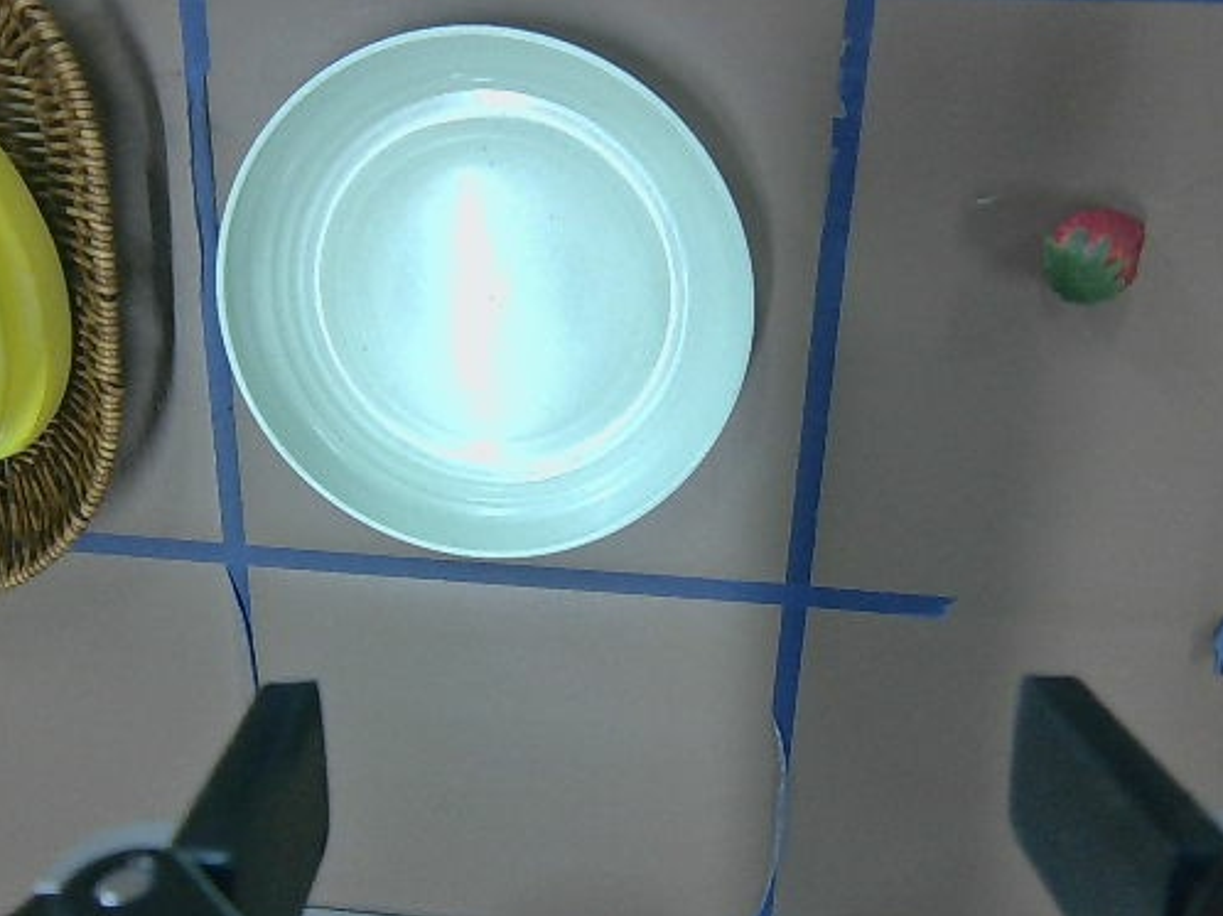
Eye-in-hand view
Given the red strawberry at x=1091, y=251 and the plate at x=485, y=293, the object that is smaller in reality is the red strawberry.
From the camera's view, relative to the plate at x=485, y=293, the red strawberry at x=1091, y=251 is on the right.
